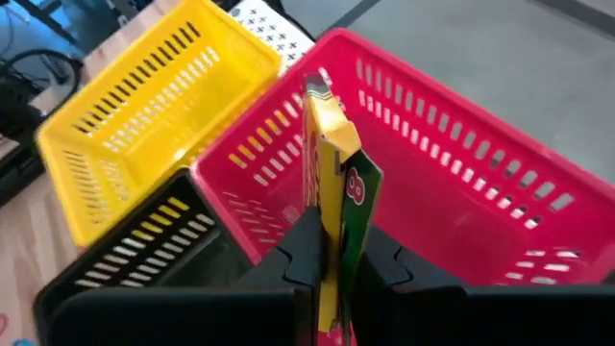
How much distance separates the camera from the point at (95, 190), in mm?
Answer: 208 millimeters
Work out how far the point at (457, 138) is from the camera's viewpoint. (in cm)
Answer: 15.1 centimeters
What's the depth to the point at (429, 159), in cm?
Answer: 17.8 centimeters
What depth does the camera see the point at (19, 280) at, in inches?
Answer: 17.1 inches
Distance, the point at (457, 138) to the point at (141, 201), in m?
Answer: 0.168 meters
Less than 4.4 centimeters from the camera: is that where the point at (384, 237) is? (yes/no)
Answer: no
